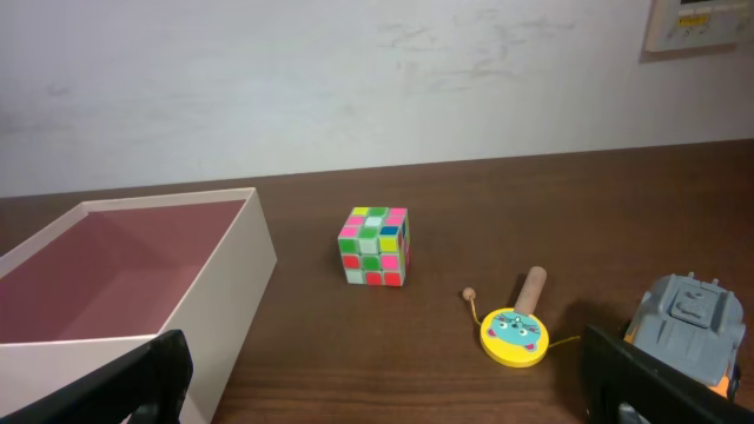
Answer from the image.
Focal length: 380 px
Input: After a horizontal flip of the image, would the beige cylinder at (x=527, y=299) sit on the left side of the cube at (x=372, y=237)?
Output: yes
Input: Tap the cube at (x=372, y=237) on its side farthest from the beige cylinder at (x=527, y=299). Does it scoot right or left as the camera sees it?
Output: right
